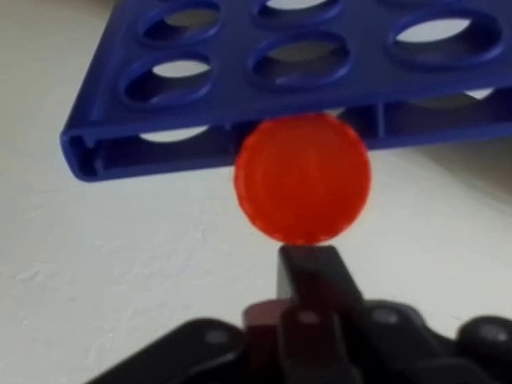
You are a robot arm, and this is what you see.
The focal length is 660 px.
**Question:** The red disc at (303, 161): how wide?
a: 2 cm b: 3 cm
**Answer:** b

**Question:** How far does the camera sit from the red disc at (303, 161)?
a: 10 cm b: 15 cm
**Answer:** b

